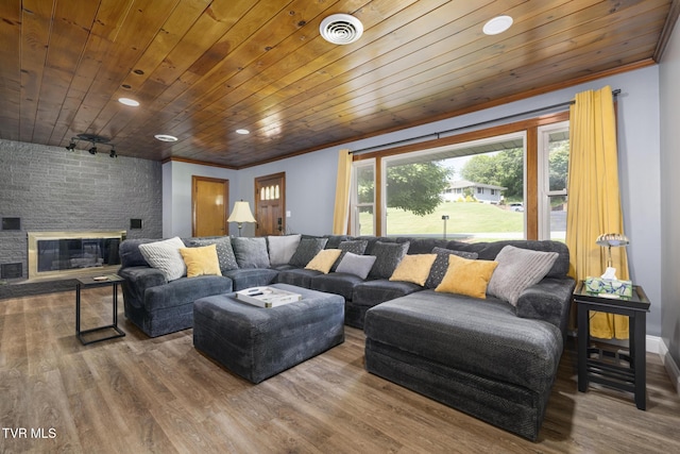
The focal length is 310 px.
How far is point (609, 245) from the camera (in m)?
2.119
